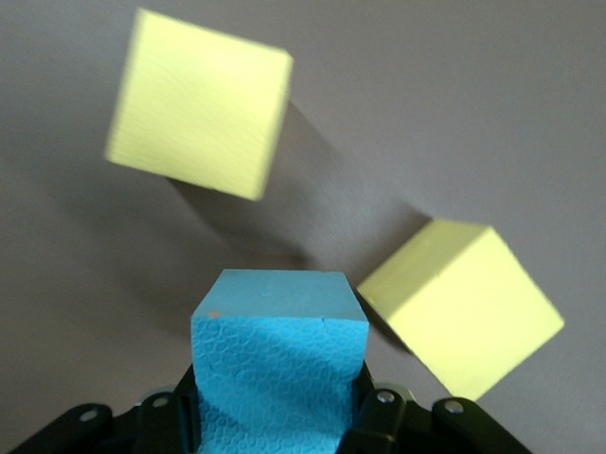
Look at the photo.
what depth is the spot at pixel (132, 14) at 19.7 cm
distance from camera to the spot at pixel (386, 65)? 20.8 cm
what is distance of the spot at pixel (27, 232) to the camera 20.1 cm
